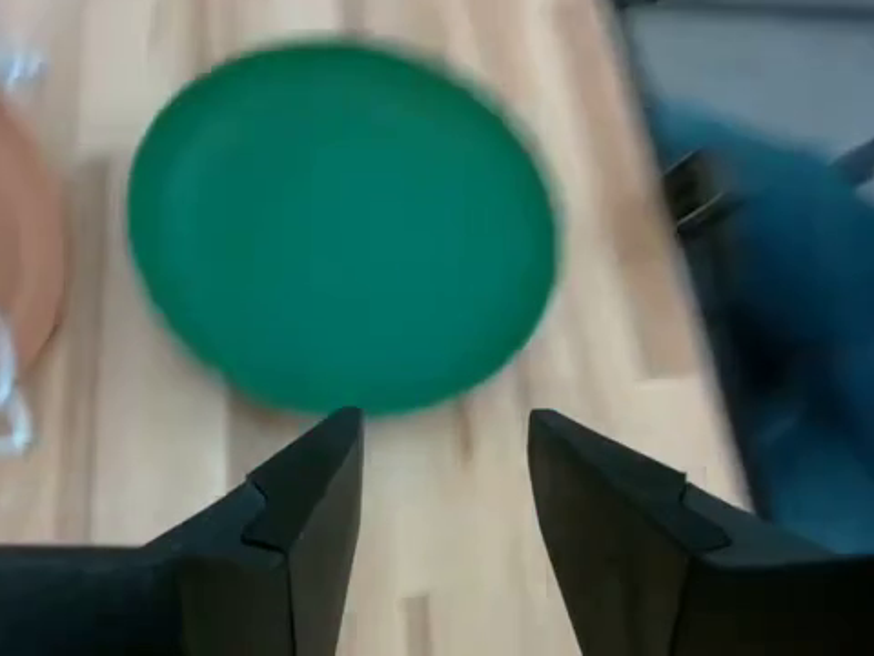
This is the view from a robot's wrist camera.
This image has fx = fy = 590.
fingertips—the green plate at (343, 228) distance? In centimeters, please. A rough figure will do.
Answer: 28
